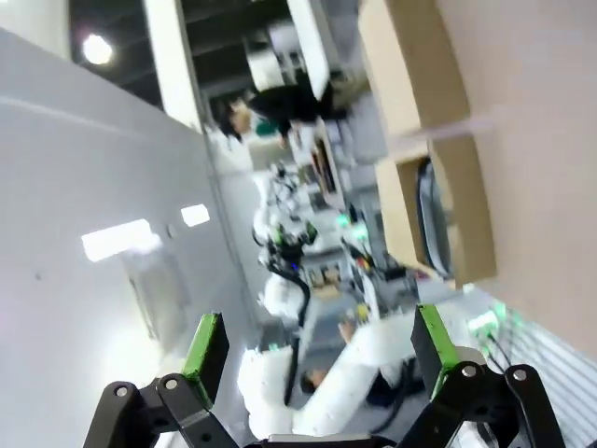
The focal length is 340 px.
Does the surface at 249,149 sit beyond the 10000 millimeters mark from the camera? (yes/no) No
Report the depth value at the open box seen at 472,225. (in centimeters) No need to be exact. 50
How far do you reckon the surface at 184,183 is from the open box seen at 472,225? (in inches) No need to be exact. 167
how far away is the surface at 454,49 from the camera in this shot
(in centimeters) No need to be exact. 44
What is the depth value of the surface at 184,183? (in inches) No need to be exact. 170
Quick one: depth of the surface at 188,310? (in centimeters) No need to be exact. 350
